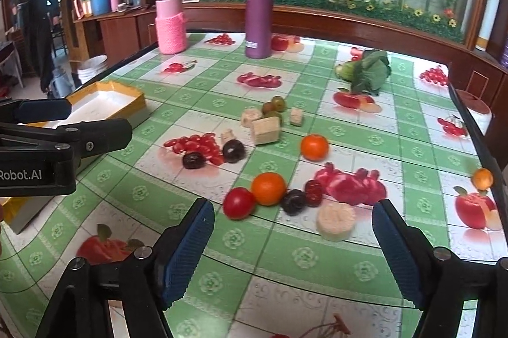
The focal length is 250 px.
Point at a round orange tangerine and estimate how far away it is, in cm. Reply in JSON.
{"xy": [267, 188], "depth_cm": 24.0}
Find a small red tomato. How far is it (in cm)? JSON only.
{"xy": [239, 202], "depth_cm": 22.6}
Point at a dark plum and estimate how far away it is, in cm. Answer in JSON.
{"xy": [293, 202], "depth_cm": 24.0}
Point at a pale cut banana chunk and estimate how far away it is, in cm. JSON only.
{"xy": [335, 221], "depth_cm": 21.5}
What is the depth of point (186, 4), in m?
1.319
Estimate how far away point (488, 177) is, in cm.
26.8
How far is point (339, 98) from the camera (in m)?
0.443
